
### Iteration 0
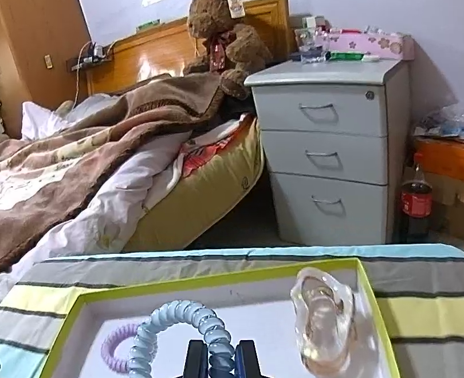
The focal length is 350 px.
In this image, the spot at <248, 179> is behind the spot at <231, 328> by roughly 788mm.
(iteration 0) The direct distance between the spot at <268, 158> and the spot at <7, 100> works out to 2041mm.
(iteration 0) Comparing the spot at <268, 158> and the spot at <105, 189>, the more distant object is the spot at <268, 158>.

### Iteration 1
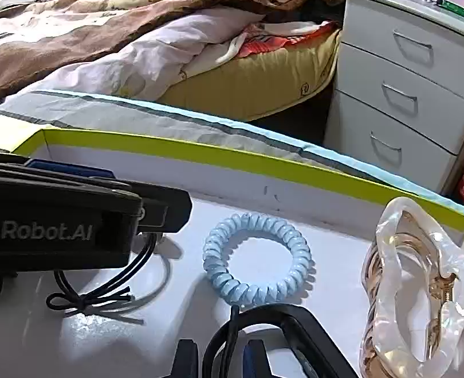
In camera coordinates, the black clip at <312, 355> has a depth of 119mm.
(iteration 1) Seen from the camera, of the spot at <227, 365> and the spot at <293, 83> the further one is the spot at <293, 83>.

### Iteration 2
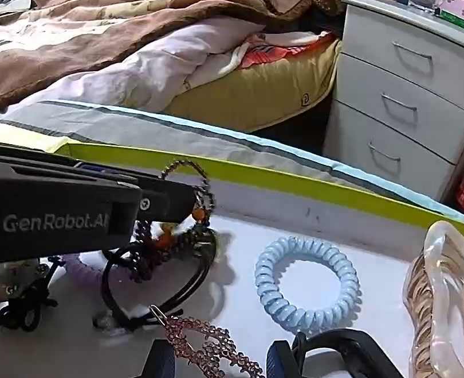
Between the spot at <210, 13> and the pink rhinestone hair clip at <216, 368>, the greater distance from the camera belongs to the spot at <210, 13>.
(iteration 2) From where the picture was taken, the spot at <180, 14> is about 717mm away.
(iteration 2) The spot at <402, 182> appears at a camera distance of 873mm.
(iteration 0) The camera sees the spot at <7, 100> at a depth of 2097mm.
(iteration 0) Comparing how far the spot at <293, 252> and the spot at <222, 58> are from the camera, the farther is the spot at <222, 58>.
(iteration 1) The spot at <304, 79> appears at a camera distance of 867mm.
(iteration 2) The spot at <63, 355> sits 130mm from the camera.
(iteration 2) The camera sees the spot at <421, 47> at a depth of 683mm.
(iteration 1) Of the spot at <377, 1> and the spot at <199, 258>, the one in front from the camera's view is the spot at <199, 258>.
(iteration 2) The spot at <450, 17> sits 777mm from the camera.
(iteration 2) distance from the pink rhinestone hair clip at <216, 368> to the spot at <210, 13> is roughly 771mm
